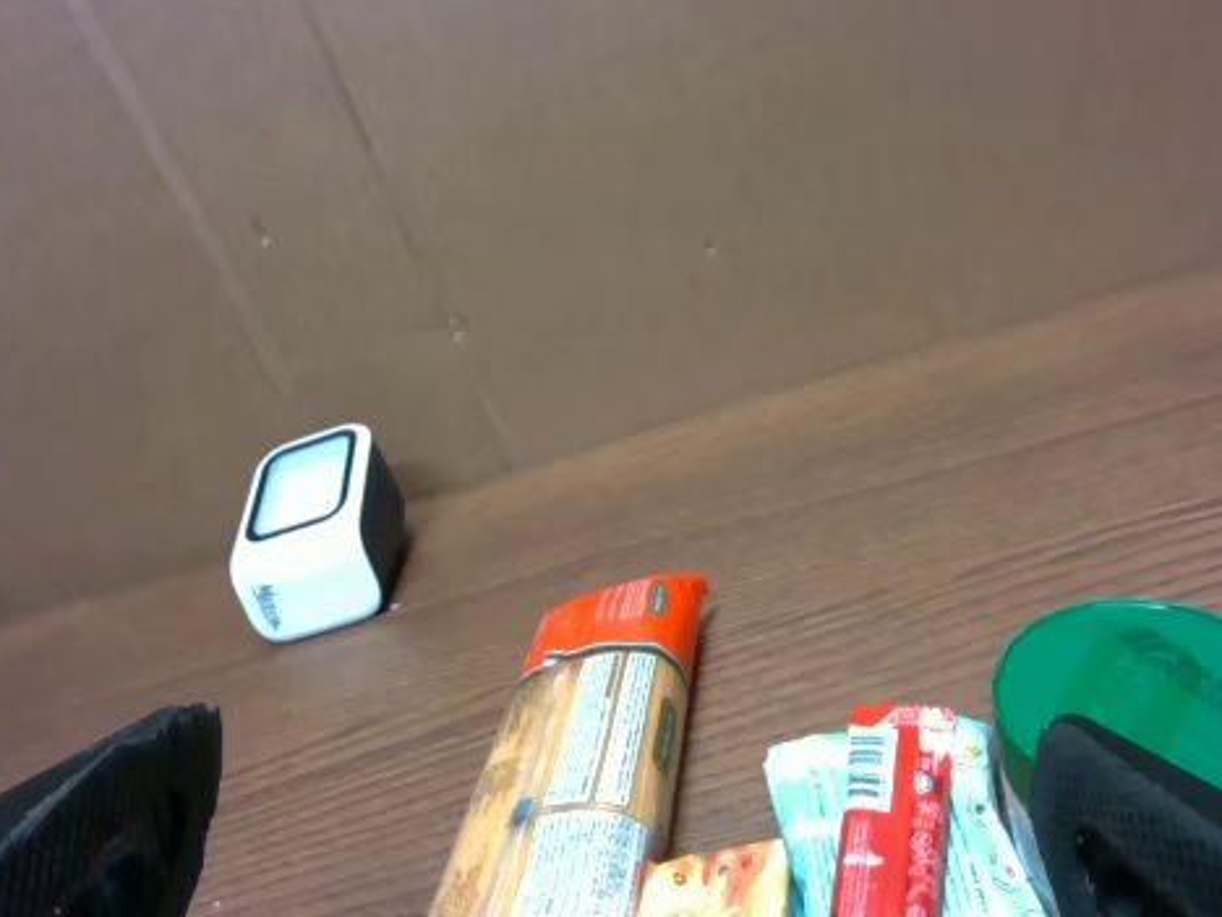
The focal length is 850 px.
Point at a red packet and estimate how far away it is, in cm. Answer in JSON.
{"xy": [902, 735], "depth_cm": 26.9}
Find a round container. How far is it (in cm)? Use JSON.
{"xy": [1150, 667], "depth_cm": 20.3}
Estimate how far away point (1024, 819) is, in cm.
22.2
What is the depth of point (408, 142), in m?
0.559
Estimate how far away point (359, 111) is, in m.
0.551
